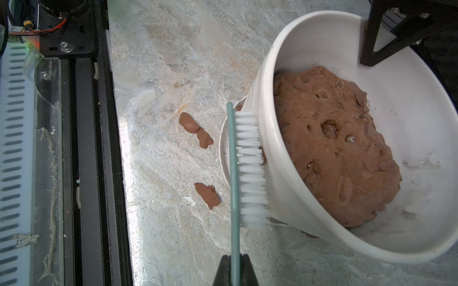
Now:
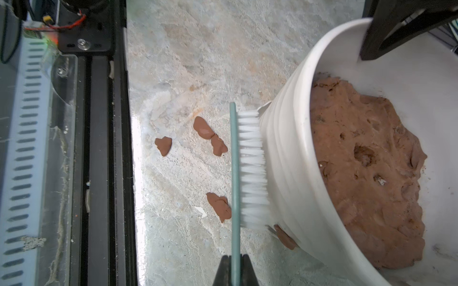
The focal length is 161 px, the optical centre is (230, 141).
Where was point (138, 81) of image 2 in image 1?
[123, 81]
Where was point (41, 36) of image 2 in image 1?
[23, 41]
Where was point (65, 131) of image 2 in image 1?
[52, 132]
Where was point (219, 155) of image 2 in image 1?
[205, 147]
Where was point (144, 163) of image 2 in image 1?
[133, 159]
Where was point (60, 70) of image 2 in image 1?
[44, 73]
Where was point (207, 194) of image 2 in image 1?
[196, 184]
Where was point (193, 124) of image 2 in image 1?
[179, 119]
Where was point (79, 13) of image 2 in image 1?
[60, 16]
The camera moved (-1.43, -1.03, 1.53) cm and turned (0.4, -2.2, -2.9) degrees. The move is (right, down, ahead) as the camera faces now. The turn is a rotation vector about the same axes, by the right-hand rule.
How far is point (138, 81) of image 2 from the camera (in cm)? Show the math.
In image 1: (123, 81)
Lens distortion: small
Corrected for the turn = (123, 81) rotated by (-0.4, 2.2, 2.9) degrees = (135, 79)
Shift in x = 135 - 138 = -3 px, too small to triangulate
Estimated depth: about 23.4 cm
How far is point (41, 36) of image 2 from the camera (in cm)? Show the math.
In image 1: (23, 41)
Lens distortion: small, but non-square pixels can throw off triangulation
Estimated depth: about 21.5 cm
